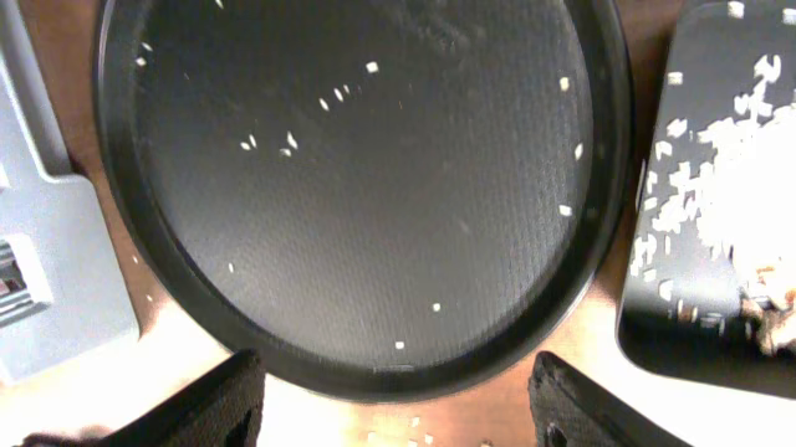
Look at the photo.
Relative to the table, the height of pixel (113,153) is 0.015 m.
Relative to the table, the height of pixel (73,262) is 0.033 m.
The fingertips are 0.167 m off the table.
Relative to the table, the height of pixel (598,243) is 0.015 m.
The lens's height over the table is 0.242 m.
